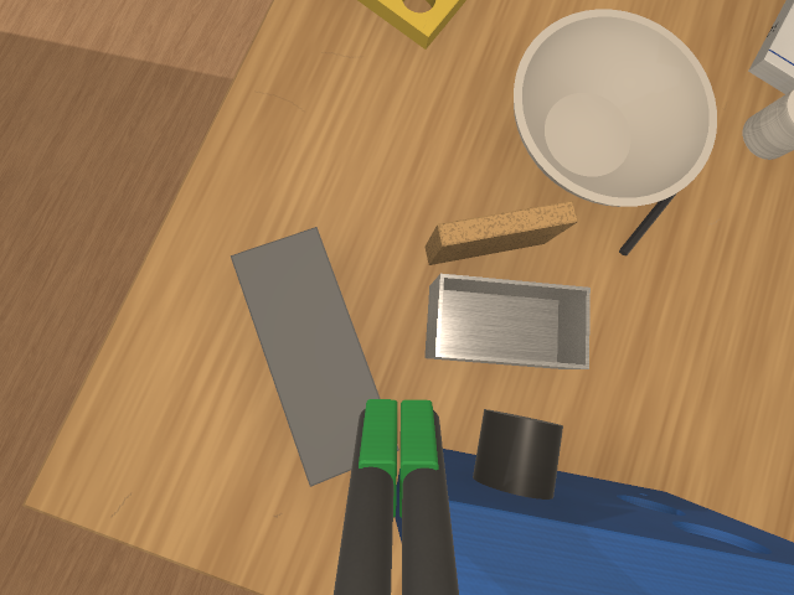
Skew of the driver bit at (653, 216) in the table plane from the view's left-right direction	49 degrees
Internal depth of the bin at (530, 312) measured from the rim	3.2 centimetres
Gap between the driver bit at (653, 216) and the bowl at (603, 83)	1.9 centimetres
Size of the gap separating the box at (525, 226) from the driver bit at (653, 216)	4.3 centimetres
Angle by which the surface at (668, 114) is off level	50 degrees
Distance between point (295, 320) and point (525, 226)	11.6 centimetres
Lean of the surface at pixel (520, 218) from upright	90 degrees
